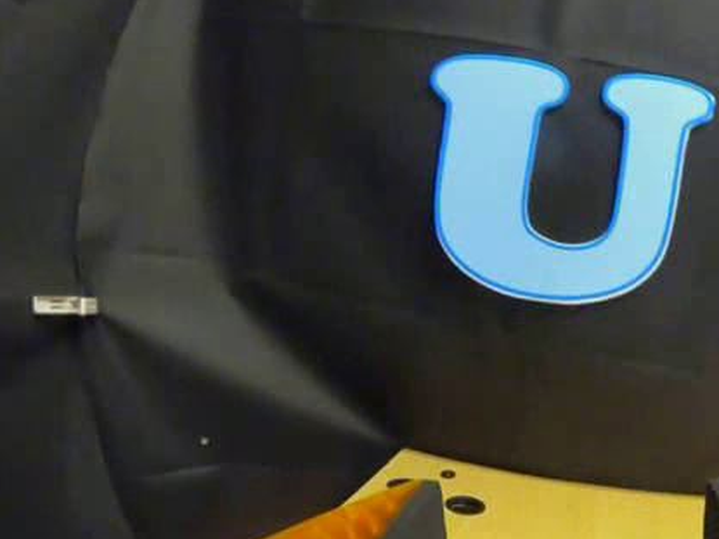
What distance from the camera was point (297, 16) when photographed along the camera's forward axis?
0.730m

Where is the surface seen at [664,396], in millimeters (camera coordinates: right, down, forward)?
(386, 199, 631)

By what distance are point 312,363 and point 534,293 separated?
381mm

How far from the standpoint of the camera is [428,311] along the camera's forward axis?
0.740 m

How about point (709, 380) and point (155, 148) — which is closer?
point (709, 380)

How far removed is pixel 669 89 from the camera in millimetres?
539

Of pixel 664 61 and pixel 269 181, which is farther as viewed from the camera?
pixel 269 181

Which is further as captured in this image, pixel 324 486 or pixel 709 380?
pixel 324 486

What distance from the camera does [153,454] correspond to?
80.5 centimetres

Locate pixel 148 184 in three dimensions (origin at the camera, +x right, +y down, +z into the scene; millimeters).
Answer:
(-355, -142, 852)

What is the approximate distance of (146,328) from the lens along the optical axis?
0.859 metres

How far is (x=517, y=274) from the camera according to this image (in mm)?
661

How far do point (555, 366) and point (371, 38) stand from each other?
1.808 feet

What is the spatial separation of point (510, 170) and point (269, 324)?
0.466 m

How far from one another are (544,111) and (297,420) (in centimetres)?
64.7

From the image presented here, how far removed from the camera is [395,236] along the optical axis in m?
0.735

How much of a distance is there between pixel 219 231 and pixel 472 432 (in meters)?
0.518

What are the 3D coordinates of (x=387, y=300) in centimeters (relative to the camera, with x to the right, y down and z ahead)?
(3.7, 4.8, 76.2)

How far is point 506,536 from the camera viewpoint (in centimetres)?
65.2

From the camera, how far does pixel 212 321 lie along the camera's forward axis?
88.2 cm

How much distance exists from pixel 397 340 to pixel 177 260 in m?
0.391
